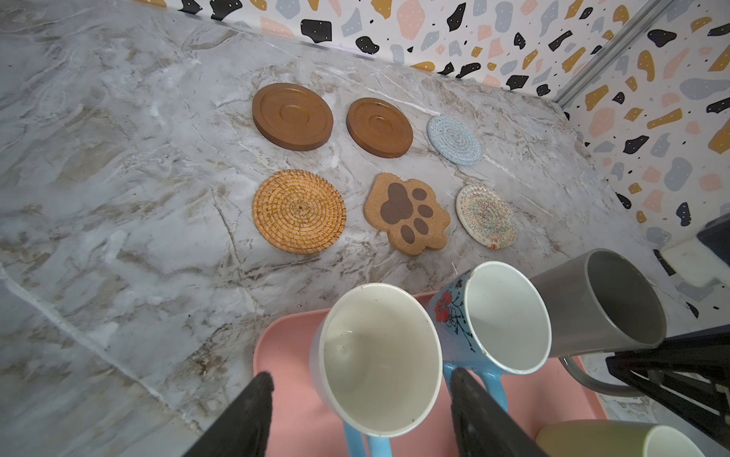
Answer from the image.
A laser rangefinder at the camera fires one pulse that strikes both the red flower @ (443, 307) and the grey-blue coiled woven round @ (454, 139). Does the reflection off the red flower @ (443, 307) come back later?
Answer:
no
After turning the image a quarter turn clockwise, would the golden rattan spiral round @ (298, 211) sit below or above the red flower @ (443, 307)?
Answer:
above
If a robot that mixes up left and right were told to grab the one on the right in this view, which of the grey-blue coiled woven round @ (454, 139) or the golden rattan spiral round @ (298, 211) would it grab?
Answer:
the golden rattan spiral round
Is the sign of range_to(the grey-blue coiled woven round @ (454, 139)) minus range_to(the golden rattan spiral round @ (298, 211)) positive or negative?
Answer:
positive
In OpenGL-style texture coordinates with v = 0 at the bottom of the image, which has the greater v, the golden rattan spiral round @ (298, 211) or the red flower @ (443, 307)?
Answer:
the golden rattan spiral round
